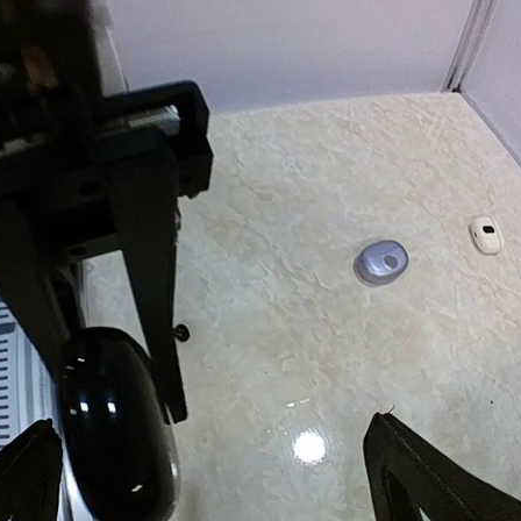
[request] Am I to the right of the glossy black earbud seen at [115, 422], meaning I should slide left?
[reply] yes
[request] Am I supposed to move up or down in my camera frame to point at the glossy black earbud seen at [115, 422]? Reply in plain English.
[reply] For the fingers to point right at the glossy black earbud seen at [115, 422], the wrist-cam view says move up.
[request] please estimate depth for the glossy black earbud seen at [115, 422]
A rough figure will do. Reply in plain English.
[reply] Measured from the camera, the glossy black earbud seen at [115, 422] is 77 millimetres away.
